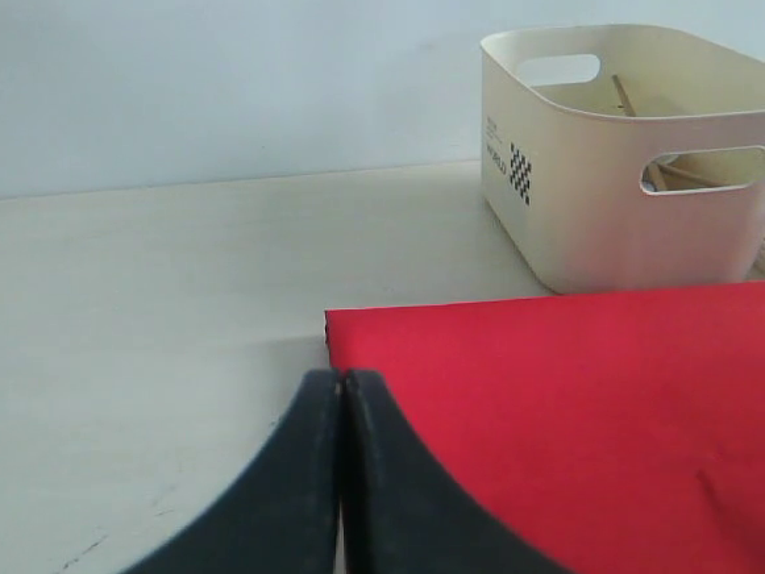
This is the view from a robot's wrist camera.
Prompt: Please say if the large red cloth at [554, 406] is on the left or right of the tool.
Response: right

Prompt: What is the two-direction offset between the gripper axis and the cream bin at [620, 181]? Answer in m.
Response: right by 0.174 / down by 0.035

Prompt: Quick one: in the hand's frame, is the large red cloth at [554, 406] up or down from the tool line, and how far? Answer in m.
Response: down by 0.138

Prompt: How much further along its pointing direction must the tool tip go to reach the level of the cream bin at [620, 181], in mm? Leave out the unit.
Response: 297

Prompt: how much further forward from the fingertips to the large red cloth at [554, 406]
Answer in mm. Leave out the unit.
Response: 204

